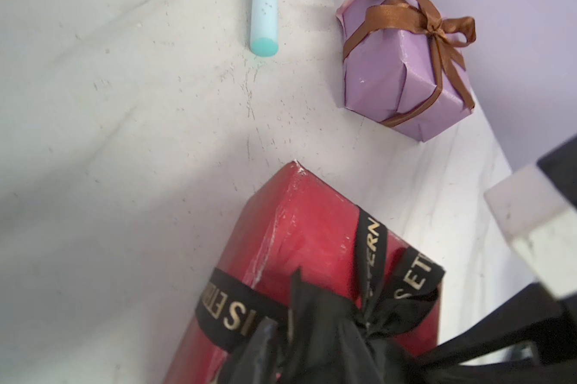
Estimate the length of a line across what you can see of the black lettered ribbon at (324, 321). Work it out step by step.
Physical size ≈ 12.4 cm
Endpoints: (198, 321), (421, 321)
Apparent size = 421 − 198 = 223 px
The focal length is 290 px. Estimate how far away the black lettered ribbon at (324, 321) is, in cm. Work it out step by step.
Distance = focal length × physical size ÷ apparent size = 290 × 12.4 ÷ 223 = 16.1 cm
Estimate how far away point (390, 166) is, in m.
0.341
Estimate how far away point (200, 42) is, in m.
0.243
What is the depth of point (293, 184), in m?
0.161
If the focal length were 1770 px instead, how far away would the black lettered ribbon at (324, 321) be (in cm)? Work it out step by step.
Distance = focal length × physical size ÷ apparent size = 1770 × 12.4 ÷ 223 = 98.4 cm
